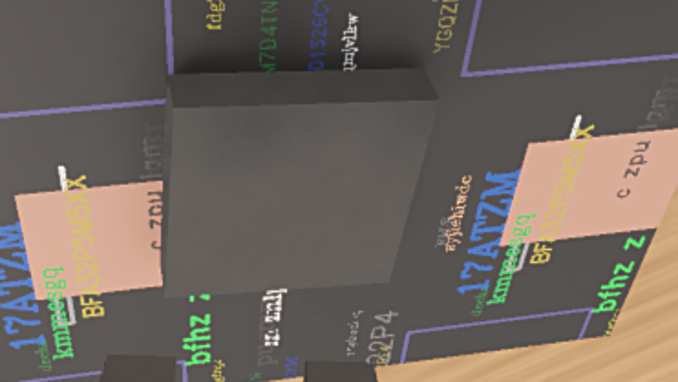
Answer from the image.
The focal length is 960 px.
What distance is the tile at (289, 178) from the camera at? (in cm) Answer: Roughly 16.9 centimetres from the viewpoint.
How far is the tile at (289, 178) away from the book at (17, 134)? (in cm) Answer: Around 4.7 centimetres.
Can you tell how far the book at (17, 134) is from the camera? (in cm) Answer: I'd estimate 16.0 centimetres.
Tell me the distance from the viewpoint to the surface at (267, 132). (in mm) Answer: 161 millimetres.
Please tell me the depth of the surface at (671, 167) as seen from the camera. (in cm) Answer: Somewhere near 20.6 centimetres.
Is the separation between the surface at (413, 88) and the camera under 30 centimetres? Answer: Yes.
